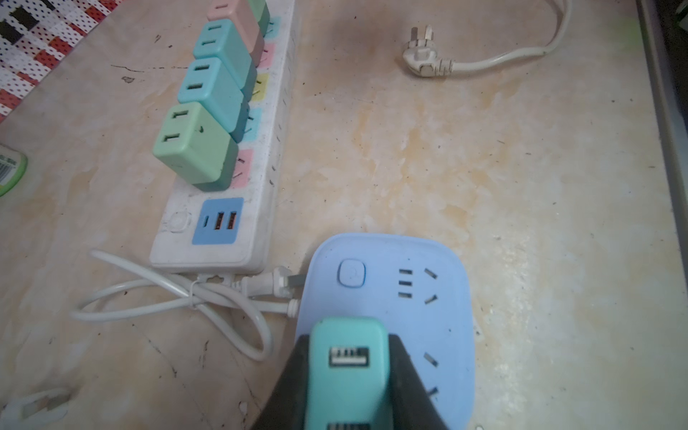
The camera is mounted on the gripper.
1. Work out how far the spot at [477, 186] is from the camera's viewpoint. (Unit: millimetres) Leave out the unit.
191
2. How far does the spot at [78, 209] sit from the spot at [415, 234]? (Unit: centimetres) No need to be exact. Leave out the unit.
32
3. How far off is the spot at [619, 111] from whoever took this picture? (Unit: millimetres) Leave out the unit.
199
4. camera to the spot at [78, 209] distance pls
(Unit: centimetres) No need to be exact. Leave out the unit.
24
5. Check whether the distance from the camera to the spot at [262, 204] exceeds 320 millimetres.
no
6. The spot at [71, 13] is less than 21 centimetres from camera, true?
no
